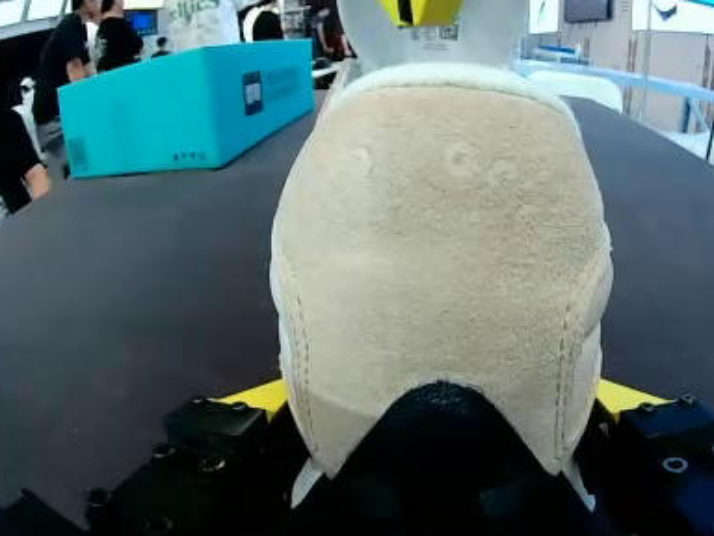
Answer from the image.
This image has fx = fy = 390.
**Question:** Estimate depth: the spot at (694, 47). Roughly is fine.
**Answer:** Measured from the camera, the spot at (694, 47) is 7 feet away.

**Question:** If I'm looking through this camera, how far away is the spot at (136, 53)? Roughly is fine.
**Answer:** The depth of the spot at (136, 53) is 7 feet.

**Question:** For the log: distance between the spot at (577, 267) and the spot at (694, 47)? Roughly is fine.
**Answer:** Measured point to point, the spot at (577, 267) and the spot at (694, 47) are 14 feet apart.

**Question:** Of the spot at (636, 127) and the spot at (575, 21), is the latter farther from the camera? True or false?
**Answer:** True

**Question:** Tell me which of the spot at (634, 369) and the spot at (577, 267) is more distant from the lens.
**Answer:** Between the spot at (634, 369) and the spot at (577, 267), the more distant from the lens is the spot at (634, 369).

**Question:** How far away does the spot at (657, 17) sit from the point where this was shot? Roughly is fine.
**Answer:** The distance between the lens and the spot at (657, 17) is 9 feet.

